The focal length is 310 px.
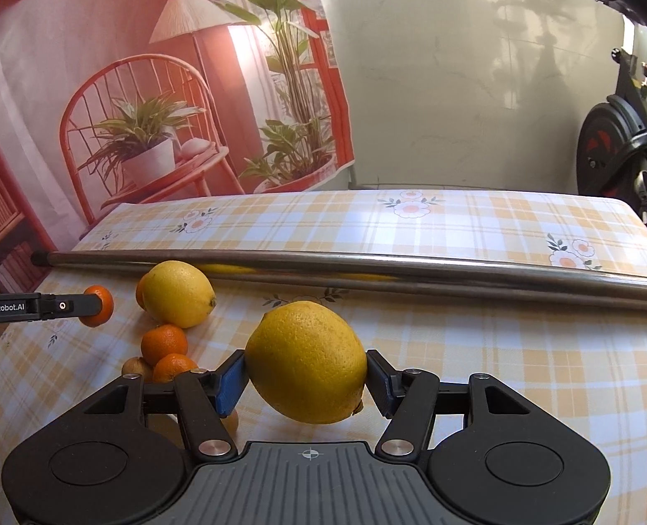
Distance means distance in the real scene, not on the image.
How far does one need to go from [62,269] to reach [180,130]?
17.97 inches

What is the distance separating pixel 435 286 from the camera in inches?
8.21

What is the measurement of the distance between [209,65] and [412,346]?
814 mm

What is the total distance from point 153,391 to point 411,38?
1265 mm

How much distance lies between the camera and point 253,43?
707 millimetres

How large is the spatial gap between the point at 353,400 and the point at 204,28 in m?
0.88

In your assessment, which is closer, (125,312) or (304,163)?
(125,312)

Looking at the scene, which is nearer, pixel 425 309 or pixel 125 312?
pixel 425 309

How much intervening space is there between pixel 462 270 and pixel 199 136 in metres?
0.75

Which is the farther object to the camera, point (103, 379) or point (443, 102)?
point (443, 102)

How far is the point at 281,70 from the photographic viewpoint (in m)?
0.81

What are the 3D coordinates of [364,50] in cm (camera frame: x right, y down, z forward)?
(16.7, -81.1, 97.5)

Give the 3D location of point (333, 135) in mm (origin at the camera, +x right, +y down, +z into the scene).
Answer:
(38, -450, 1039)

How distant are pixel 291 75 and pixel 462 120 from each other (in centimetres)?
68.2

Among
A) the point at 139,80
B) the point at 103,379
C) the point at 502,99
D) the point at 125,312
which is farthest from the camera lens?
the point at 502,99

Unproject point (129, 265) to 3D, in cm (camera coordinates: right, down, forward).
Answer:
(-22.5, 0.0, 31.2)

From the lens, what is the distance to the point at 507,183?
1159 mm

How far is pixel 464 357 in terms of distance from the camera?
177 mm

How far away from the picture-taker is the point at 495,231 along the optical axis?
0.27 m

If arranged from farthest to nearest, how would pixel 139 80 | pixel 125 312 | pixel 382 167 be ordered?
1. pixel 382 167
2. pixel 139 80
3. pixel 125 312

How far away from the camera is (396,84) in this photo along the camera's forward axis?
103.6 cm

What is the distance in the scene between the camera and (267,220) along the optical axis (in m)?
0.35

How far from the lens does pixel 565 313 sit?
0.582ft
